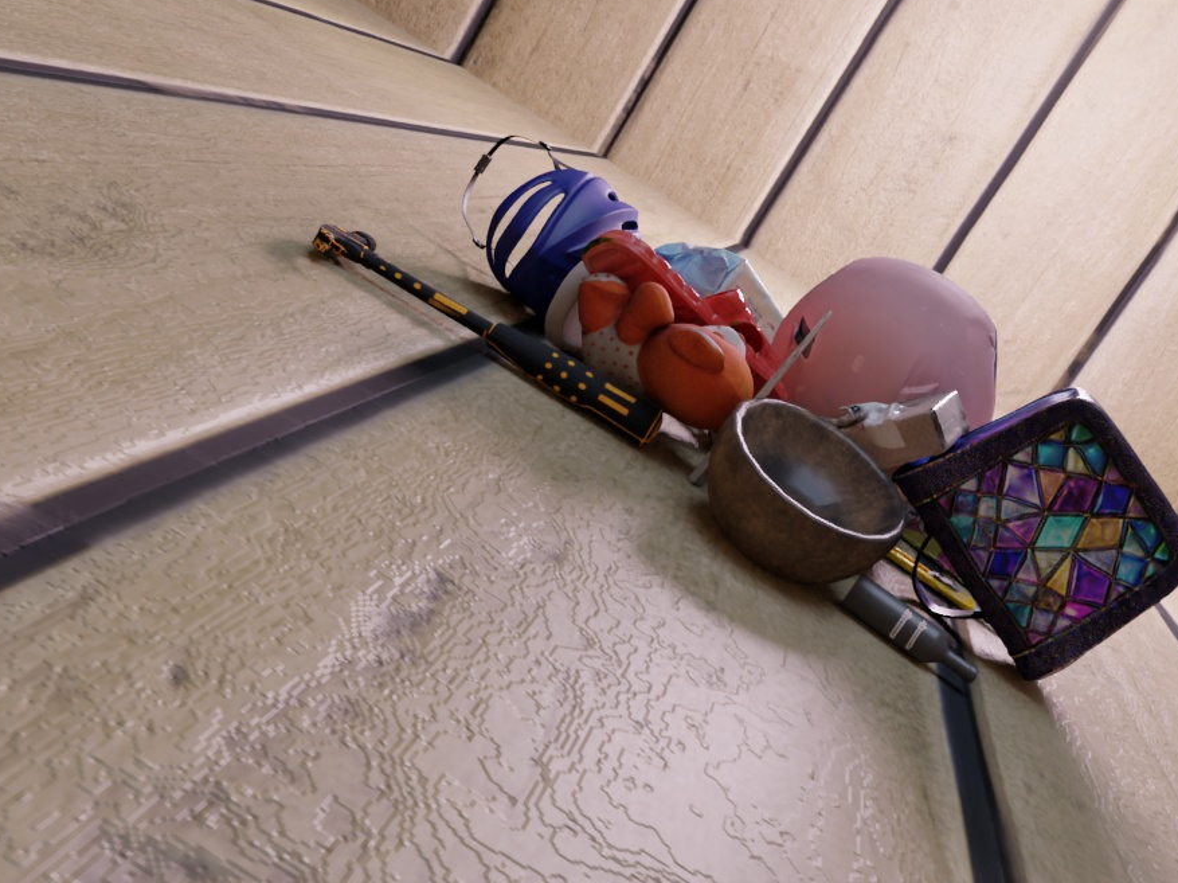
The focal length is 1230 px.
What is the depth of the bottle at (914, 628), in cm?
93.6
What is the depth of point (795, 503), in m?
0.923
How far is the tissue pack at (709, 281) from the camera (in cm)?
135.6
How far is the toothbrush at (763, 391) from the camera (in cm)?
99.9
